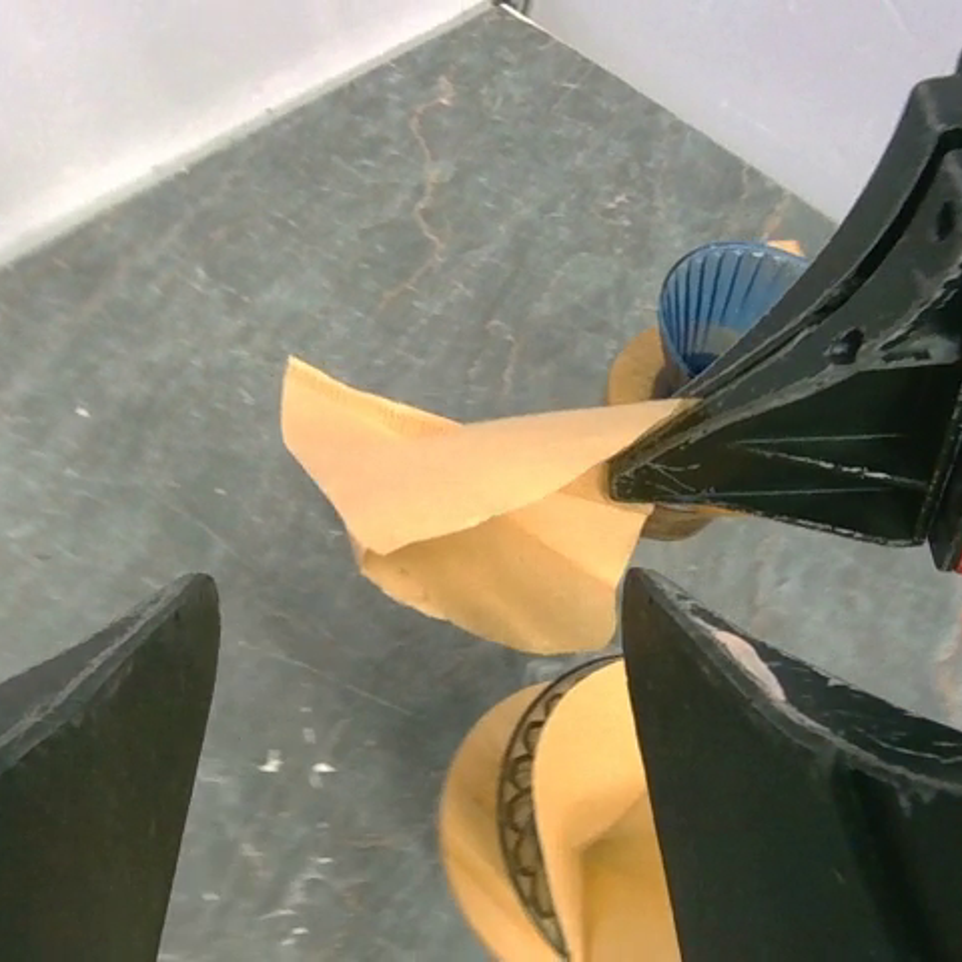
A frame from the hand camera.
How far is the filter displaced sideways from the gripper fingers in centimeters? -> right by 13.3 cm
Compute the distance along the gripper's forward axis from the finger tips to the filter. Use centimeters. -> 22.3 cm
